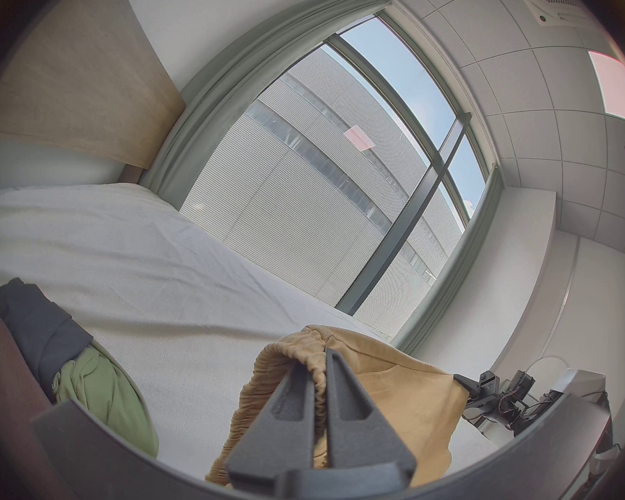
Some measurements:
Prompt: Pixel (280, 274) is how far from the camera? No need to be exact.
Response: 48in

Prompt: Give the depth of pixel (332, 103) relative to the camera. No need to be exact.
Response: 41in

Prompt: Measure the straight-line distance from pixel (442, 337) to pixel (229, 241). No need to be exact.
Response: 85in

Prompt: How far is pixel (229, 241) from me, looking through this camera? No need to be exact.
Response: 41in

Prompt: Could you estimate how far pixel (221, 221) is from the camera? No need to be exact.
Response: 39in

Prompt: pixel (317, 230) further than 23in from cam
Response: Yes

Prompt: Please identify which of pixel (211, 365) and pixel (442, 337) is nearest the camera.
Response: Pixel (211, 365)

